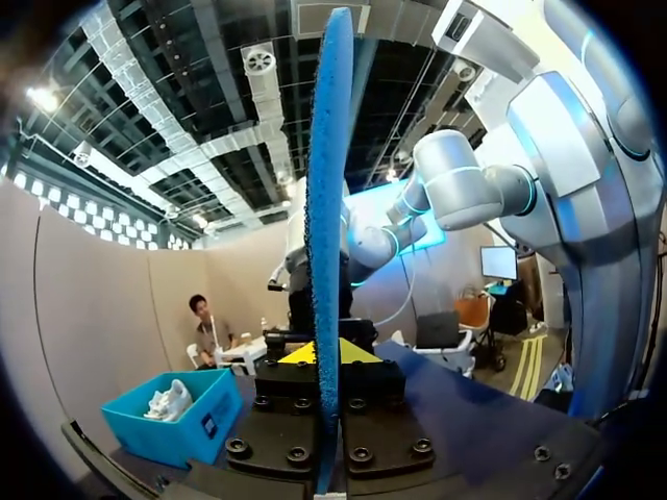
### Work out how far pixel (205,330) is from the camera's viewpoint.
about 2.03 metres

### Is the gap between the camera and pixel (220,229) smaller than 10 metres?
yep

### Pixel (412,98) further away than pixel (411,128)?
nope

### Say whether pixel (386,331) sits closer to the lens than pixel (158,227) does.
yep

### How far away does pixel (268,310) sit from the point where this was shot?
about 2.27 metres

